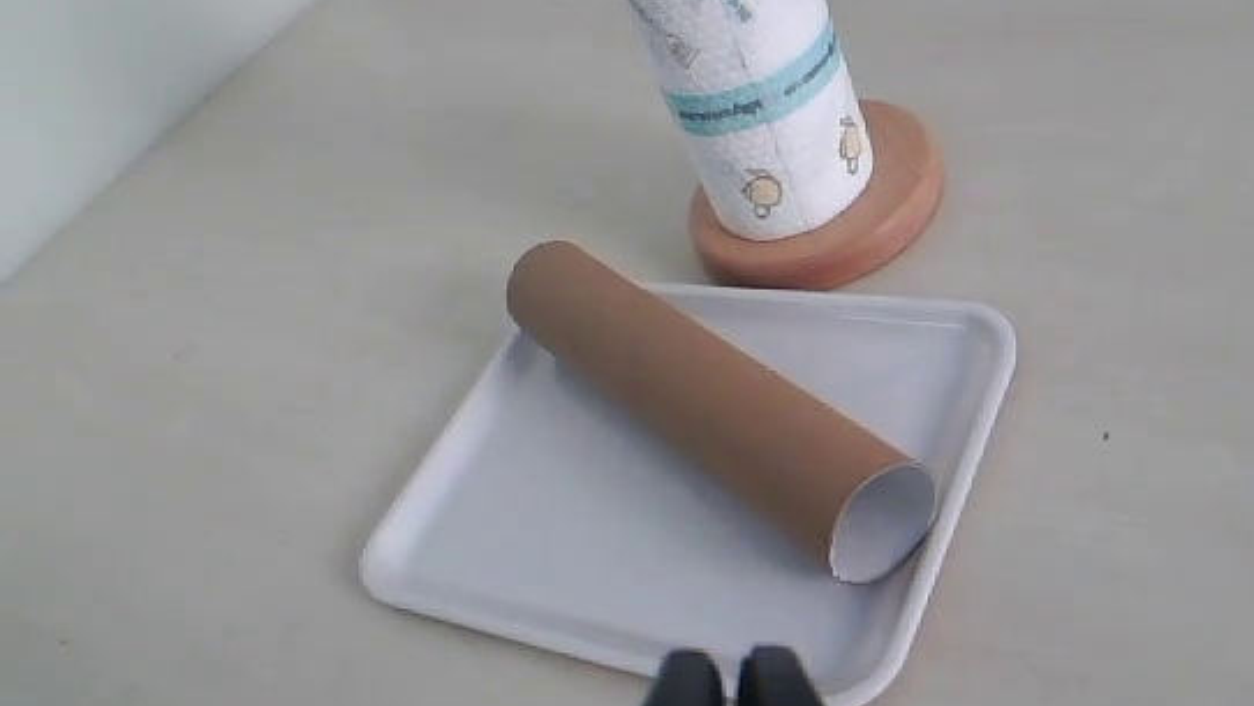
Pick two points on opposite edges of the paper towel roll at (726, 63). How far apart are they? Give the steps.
Physical size: about 7.7 cm
Edge pixels: (666, 90), (829, 18)
Size in pixels = sqrt((829 - 666)^2 + (90 - 18)^2) = 178 px
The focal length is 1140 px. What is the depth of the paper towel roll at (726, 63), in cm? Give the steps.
Depth = focal length * physical size / size in pixels = 1140 * 7.7 / 178 = 49.3 cm
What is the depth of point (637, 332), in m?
0.487
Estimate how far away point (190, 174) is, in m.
0.890
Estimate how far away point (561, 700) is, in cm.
43.6
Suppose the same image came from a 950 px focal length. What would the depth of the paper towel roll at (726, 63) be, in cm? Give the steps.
Depth = focal length * physical size / size in pixels = 950 * 7.7 / 178 = 41.1 cm
